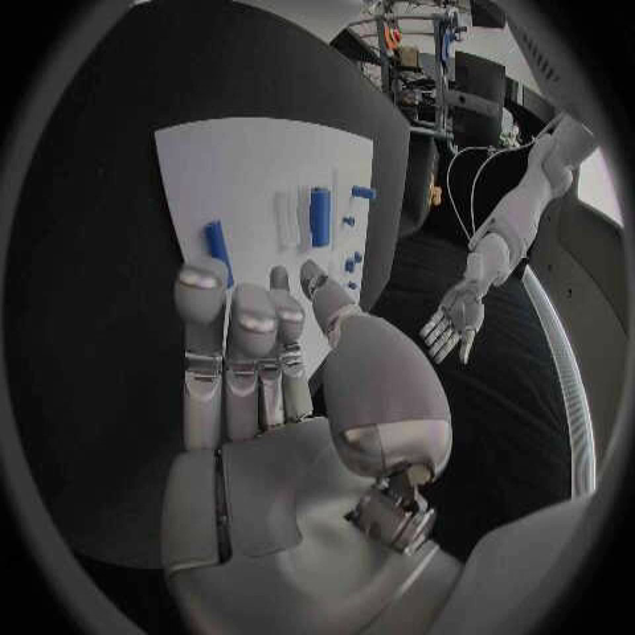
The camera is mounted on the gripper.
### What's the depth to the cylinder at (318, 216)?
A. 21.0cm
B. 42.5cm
A

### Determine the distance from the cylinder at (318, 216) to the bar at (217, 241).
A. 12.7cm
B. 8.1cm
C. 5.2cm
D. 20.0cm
A

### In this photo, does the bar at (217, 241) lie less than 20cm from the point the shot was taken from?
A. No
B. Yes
B

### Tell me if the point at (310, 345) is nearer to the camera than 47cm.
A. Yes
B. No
A

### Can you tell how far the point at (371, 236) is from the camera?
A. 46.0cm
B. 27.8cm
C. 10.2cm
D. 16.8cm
A

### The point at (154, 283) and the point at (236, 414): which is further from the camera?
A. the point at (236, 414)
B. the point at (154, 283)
B

